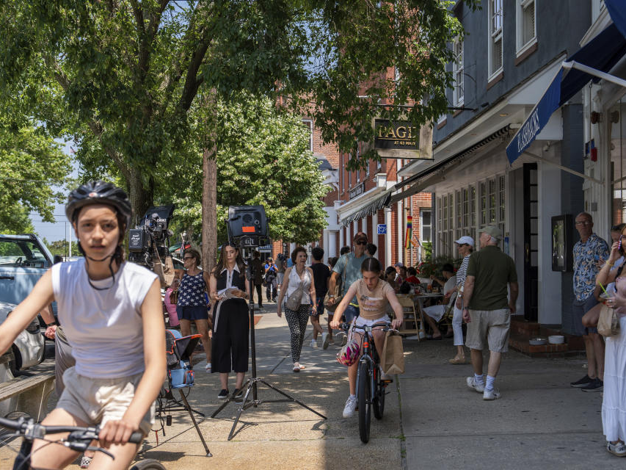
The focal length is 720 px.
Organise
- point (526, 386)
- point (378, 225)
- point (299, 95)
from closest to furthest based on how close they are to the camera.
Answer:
point (526, 386) → point (299, 95) → point (378, 225)

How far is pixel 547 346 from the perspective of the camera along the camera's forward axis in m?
10.3

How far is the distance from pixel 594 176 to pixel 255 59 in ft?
15.9

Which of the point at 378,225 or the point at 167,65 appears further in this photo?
the point at 378,225

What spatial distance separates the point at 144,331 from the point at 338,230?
39.6m

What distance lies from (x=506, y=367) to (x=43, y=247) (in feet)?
30.2

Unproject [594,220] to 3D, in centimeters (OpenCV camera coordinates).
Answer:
(386, -20, 995)

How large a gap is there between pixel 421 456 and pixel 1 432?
126 inches

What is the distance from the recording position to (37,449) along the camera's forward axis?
2.65m

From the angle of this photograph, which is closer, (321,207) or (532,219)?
(532,219)

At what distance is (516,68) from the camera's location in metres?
13.3

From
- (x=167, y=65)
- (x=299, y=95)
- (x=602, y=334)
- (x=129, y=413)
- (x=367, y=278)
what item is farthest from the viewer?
(x=167, y=65)

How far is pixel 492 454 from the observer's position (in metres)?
5.65

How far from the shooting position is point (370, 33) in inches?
445

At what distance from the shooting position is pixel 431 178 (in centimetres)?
1405

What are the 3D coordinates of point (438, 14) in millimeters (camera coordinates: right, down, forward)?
(1759, -3092, 10127)

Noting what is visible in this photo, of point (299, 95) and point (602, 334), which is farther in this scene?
point (299, 95)

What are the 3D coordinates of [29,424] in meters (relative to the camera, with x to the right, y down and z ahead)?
(-0.99, 0.66, 2.49)

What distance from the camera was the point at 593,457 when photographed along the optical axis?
5480 millimetres

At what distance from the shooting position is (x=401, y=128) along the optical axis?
531 inches

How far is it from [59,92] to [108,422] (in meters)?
14.1

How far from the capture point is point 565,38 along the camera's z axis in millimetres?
10914

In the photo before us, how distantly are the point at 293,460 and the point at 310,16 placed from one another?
792cm
